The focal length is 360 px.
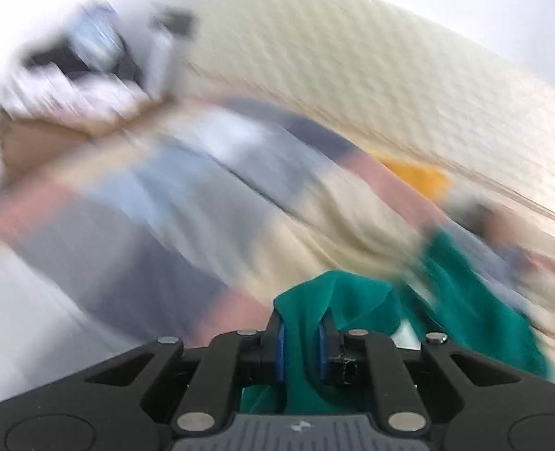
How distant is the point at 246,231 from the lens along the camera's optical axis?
59.8cm

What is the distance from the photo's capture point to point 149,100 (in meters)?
1.070

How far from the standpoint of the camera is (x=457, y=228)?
0.684 meters

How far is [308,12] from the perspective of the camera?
0.876 meters

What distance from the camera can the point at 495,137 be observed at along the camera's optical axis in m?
0.895

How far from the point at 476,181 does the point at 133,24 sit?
1.269 meters

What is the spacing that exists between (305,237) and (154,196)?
0.285 meters

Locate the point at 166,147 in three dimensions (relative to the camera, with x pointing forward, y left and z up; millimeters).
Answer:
(750, 246, 171)

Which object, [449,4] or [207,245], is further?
[449,4]

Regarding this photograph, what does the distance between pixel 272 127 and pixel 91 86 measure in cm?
55.9

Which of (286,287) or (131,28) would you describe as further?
(131,28)

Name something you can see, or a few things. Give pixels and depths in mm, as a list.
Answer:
- green garment [471, 310]: 478 mm
- cream quilted headboard [375, 75]: 909 mm

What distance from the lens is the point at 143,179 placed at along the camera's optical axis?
0.671 meters

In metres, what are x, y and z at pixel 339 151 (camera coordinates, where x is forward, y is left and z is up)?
(0.779, -0.138, 0.166)

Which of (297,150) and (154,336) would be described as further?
(297,150)

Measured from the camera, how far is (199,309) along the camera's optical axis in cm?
46.6

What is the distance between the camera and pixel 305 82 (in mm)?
956

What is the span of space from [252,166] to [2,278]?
507 mm
